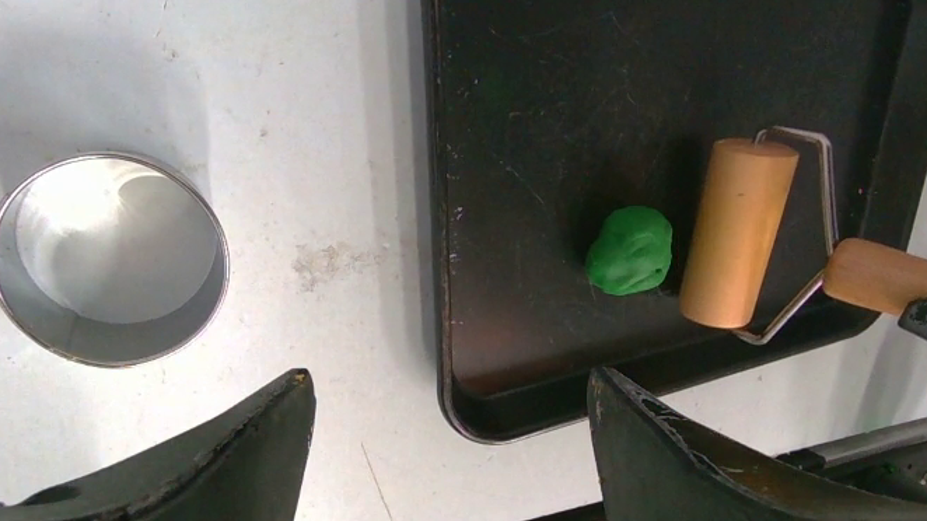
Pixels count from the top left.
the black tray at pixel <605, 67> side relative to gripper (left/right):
right
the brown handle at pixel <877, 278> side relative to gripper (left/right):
right
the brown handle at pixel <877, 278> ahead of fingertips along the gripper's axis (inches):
3.6
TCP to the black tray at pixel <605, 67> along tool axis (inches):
7.4
